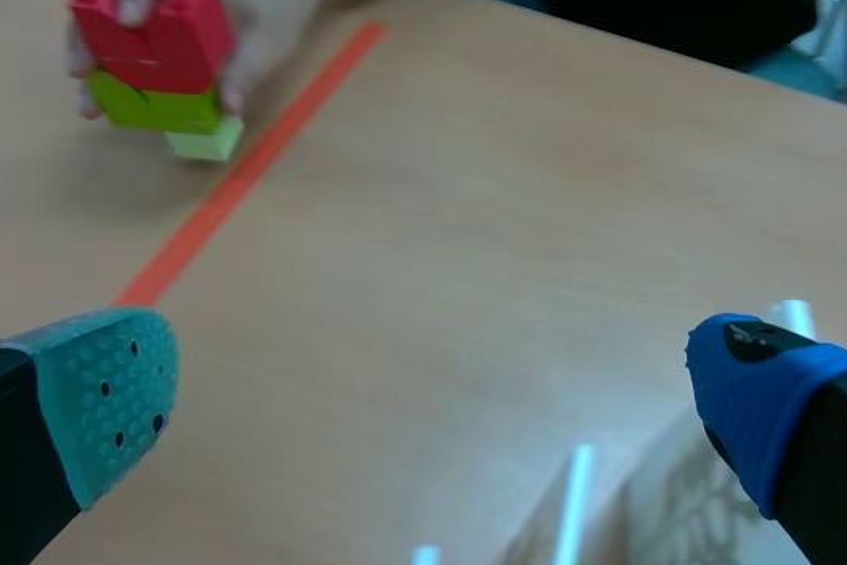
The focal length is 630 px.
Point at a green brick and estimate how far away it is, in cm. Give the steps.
Position in the image: (217, 145)
Edge pixels: (175, 151), (239, 135)
Apparent span = √((239 − 175)² + (151 − 135)²) = 66 px
True span ≈ 4.1 cm
Distance from the camera = focal length × true span / apparent span = 630 × 4.1 / 66 = 39.1 cm
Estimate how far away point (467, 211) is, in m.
0.43
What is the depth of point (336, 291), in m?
0.37
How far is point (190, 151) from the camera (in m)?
0.40
